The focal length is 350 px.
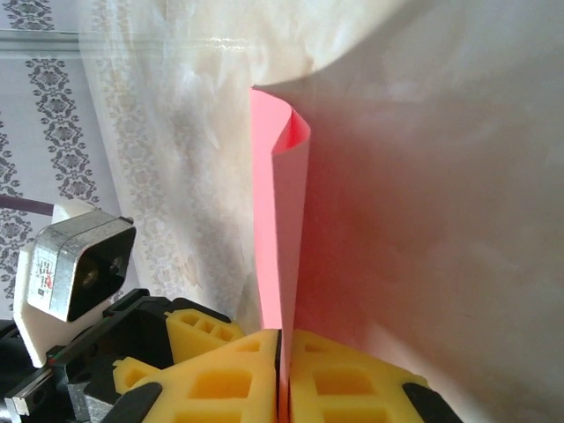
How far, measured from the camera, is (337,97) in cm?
9.4

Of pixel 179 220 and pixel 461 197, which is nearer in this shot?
pixel 461 197

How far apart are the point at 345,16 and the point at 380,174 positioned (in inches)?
1.57

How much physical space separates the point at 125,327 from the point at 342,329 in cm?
13.6

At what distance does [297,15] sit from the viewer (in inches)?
3.93

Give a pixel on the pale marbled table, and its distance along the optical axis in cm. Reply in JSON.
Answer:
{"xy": [441, 221], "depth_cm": 7.5}

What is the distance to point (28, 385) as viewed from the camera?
0.508ft

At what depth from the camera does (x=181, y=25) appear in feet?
0.597

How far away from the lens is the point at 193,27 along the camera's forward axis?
6.60 inches

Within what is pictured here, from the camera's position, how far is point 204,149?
0.193 meters

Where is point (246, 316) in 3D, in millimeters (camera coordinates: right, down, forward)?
(-21, 58, 198)

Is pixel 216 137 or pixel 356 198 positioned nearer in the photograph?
pixel 356 198

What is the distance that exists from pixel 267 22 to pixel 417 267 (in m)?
0.090

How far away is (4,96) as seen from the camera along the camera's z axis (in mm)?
689

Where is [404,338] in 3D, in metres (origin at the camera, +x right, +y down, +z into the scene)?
(0.033, 0.033, 0.093)

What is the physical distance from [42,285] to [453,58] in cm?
17.9

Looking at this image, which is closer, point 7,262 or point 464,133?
point 464,133

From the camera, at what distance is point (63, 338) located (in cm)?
18.1
